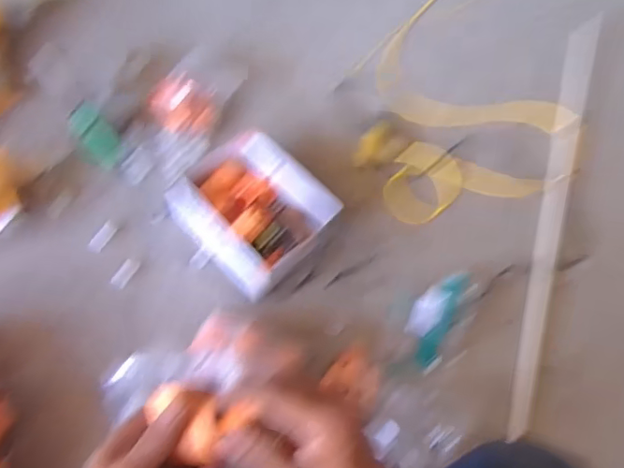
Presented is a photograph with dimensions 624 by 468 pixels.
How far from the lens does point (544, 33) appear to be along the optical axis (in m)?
1.438

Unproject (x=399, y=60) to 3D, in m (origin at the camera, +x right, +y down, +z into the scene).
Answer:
(0.216, -0.434, 1.382)

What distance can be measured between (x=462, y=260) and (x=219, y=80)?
67.8 centimetres

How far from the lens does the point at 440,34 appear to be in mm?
1413

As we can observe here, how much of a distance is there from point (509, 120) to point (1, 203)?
1.130m

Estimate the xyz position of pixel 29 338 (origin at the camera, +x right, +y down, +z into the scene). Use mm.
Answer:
(-540, 200, 1003)

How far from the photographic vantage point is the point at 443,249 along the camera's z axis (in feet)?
3.523

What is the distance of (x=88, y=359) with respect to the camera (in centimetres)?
102.1

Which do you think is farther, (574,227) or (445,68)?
(445,68)

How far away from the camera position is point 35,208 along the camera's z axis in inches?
43.03

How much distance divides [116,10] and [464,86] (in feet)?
2.871

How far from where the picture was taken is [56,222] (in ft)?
3.608

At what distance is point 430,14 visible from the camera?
1425 mm

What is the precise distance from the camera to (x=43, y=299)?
1.041m

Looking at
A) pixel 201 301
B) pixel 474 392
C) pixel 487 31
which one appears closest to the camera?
pixel 474 392

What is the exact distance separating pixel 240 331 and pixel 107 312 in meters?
0.314

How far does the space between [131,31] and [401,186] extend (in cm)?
74.6

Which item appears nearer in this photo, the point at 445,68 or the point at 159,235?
the point at 159,235

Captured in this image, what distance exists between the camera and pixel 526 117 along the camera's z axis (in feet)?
4.241

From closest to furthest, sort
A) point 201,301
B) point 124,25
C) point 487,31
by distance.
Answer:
point 201,301 < point 124,25 < point 487,31

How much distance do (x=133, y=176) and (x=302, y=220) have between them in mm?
400

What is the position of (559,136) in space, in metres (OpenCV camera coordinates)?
(0.549, -0.218, 1.257)

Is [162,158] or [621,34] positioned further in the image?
[621,34]
